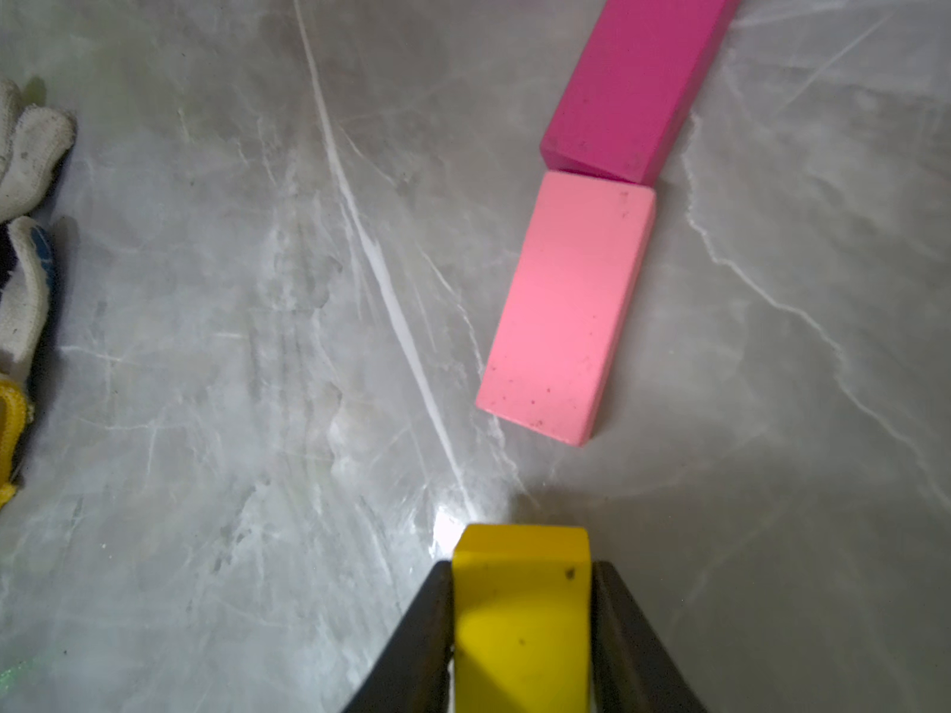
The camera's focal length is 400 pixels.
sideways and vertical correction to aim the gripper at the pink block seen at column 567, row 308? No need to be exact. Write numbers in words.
ten millimetres to the right, fifty-four millimetres up
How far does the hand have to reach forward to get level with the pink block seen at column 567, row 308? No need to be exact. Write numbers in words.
thirty millimetres
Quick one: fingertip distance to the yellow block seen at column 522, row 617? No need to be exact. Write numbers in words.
twelve millimetres
